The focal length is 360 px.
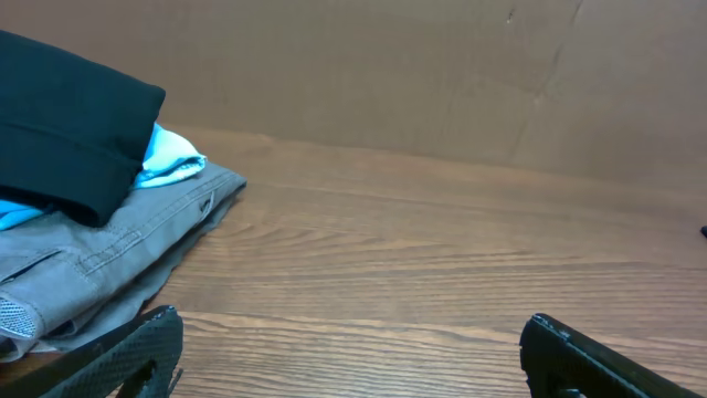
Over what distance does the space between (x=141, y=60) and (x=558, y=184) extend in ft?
2.32

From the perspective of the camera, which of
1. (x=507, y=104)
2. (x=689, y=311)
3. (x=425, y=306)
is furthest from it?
(x=507, y=104)

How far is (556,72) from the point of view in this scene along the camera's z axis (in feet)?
1.87

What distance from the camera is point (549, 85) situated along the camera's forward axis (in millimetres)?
582

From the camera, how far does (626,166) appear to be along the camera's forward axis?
26.77 inches

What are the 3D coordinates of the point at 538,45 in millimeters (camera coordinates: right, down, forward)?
(281, -236, 546)

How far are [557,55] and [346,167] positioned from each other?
37.4 centimetres

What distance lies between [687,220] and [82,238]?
0.82m

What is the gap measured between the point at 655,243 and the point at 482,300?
0.35 m

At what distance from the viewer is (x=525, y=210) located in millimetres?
528

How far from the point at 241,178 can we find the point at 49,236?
191mm

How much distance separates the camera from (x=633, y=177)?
696 millimetres

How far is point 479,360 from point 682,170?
0.69m

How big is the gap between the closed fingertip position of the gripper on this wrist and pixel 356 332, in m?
0.21

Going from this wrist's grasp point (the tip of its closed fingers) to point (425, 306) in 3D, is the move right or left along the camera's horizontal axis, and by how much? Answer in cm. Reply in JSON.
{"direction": "right", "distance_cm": 6.7}

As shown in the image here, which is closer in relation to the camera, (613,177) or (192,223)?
(192,223)

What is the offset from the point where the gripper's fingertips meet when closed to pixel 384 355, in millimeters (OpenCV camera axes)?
(24, 89, 187)

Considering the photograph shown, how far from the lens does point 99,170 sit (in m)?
0.27

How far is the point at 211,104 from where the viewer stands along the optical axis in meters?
0.57

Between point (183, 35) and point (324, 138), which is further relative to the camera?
point (324, 138)

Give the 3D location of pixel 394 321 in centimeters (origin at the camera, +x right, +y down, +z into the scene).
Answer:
(3.5, 10.6, 31.3)

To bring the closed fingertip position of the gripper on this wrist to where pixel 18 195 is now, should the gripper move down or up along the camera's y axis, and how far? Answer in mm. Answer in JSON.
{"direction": "up", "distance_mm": 37}

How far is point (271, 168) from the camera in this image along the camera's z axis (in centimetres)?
50.7

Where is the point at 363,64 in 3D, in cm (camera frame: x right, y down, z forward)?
(1.3, -20.7, 54.7)

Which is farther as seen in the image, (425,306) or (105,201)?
(425,306)

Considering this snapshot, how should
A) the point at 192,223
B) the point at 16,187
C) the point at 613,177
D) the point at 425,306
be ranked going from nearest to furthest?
1. the point at 16,187
2. the point at 192,223
3. the point at 425,306
4. the point at 613,177

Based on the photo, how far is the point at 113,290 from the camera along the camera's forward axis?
0.23 m
